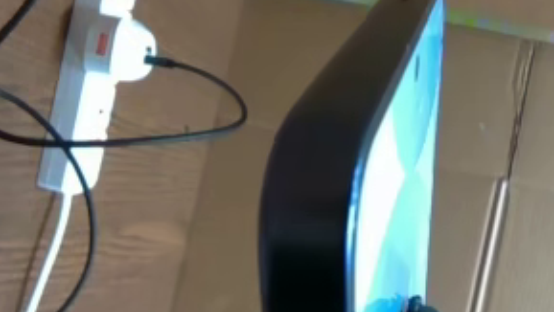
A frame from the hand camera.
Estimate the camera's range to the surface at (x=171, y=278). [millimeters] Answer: about 932 millimeters
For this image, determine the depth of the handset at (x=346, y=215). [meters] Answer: about 0.055 meters
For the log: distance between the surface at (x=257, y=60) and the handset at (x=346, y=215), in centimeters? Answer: about 91.6 centimeters
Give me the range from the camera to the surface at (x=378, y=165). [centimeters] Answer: about 6.2 centimeters
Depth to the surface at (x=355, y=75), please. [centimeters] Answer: about 6.9 centimeters
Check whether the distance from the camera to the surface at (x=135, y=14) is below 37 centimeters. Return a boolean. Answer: false
